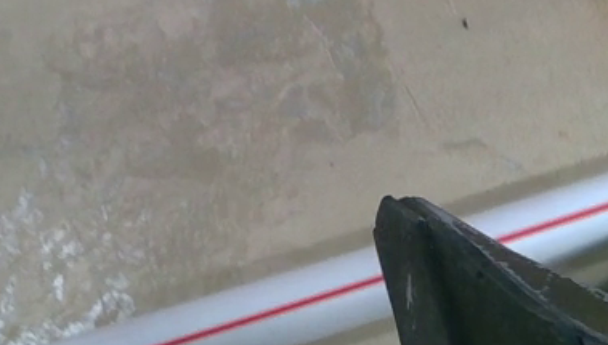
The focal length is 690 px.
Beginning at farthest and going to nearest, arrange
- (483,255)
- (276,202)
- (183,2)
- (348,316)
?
(183,2) → (276,202) → (348,316) → (483,255)

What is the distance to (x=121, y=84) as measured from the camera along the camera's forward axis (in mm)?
282

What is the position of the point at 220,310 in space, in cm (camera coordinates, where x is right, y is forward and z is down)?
(-2.9, 23.6, 4.6)

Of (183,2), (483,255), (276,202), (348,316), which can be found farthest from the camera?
(183,2)

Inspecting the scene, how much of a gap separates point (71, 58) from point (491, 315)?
9.13 inches

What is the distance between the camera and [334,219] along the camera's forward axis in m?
0.276

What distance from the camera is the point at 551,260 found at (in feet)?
0.857

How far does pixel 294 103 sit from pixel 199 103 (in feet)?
0.129

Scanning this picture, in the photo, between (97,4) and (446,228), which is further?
(97,4)

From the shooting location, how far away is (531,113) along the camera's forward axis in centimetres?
29.8

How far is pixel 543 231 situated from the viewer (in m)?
0.256

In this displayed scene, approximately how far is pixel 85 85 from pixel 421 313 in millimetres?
198

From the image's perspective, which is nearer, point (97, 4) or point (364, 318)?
point (364, 318)

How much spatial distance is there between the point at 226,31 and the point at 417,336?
0.194m

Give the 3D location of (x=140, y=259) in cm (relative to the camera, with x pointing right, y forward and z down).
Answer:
(-6.3, 26.3, 3.3)

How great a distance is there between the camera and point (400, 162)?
286 millimetres

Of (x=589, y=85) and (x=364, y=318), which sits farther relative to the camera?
(x=589, y=85)

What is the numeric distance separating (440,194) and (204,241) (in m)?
0.095

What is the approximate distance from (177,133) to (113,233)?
4.7 centimetres

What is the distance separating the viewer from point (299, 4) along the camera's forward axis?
30.1 cm

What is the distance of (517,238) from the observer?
254 mm

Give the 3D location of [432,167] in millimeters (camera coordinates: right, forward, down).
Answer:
(50, 287, -3)

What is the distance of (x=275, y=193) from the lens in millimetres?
276
